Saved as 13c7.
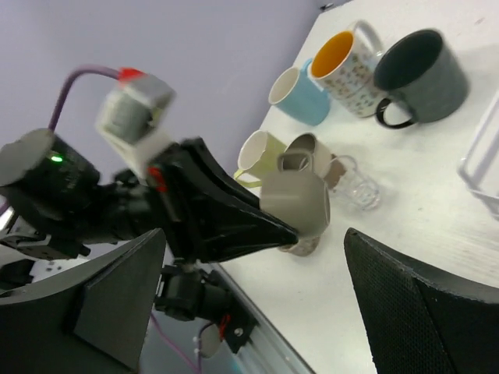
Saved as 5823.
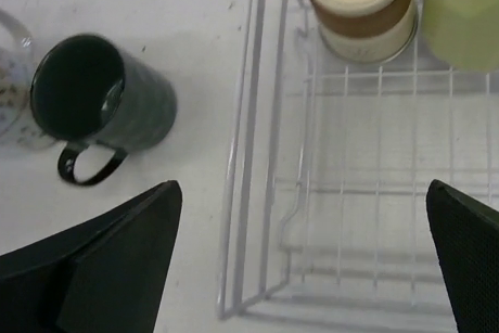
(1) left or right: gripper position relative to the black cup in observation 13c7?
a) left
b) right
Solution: a
